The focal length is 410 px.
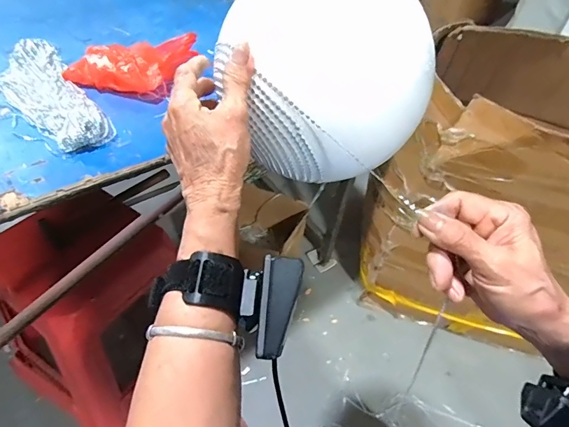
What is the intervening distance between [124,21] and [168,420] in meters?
1.018

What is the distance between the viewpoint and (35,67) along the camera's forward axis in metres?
0.779

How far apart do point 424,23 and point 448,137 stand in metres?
0.572

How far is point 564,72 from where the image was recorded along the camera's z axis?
1164 mm

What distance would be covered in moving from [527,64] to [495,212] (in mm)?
1141

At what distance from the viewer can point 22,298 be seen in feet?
2.315

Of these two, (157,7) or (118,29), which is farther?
(157,7)

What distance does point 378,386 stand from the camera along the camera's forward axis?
1134 millimetres

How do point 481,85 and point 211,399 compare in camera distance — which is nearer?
point 211,399

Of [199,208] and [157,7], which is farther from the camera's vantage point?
[157,7]

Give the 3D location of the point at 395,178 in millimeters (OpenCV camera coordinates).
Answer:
(293, -93, 1081)

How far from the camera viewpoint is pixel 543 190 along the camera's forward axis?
81.3 centimetres

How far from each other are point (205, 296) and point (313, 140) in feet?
0.473

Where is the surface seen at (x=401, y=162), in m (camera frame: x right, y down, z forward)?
(0.292, -0.128, 1.020)

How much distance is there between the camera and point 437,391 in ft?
3.935

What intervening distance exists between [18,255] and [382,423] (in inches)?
36.81

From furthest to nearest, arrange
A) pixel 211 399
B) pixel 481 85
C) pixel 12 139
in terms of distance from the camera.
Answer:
1. pixel 481 85
2. pixel 12 139
3. pixel 211 399

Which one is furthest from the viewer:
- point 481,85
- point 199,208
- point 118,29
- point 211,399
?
point 481,85

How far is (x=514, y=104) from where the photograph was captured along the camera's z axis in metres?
1.264

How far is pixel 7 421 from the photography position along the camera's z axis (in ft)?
3.234

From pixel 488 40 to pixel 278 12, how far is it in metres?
1.048

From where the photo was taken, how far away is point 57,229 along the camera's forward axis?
0.803m

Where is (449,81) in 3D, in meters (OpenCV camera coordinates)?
(0.495, -0.395, 1.225)
